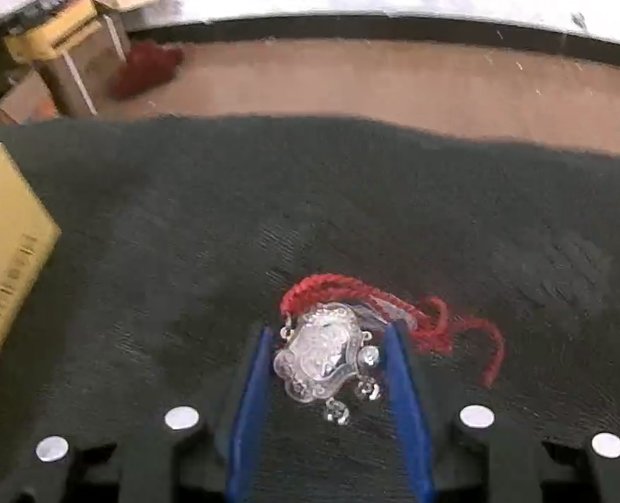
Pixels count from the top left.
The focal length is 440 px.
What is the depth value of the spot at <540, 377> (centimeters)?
Approximately 22.4 centimetres.
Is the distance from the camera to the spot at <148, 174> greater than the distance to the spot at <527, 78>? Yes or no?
No.
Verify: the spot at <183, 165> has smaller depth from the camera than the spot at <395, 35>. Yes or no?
Yes.
